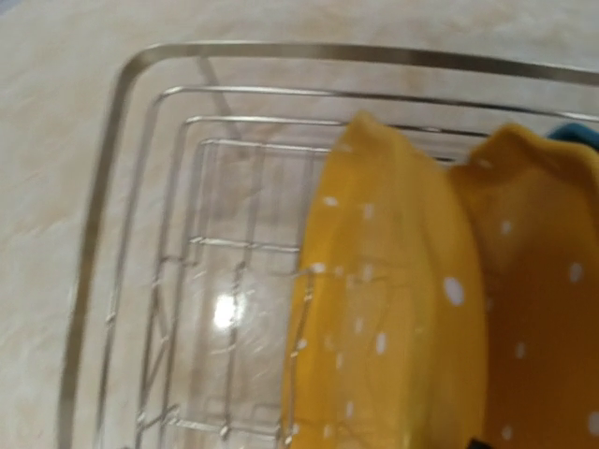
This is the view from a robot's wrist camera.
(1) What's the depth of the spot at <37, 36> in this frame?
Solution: 36.2 centimeters.
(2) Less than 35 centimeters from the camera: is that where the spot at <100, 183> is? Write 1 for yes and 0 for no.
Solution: 1
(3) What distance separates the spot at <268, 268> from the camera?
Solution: 30.0 centimeters.
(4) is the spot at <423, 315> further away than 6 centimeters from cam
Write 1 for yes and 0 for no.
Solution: 1
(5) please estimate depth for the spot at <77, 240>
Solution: 32.1 centimeters.
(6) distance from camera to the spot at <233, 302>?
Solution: 29.9 centimeters.
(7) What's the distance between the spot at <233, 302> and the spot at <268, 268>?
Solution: 3.1 centimeters.
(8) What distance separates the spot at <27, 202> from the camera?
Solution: 33.2 centimeters.
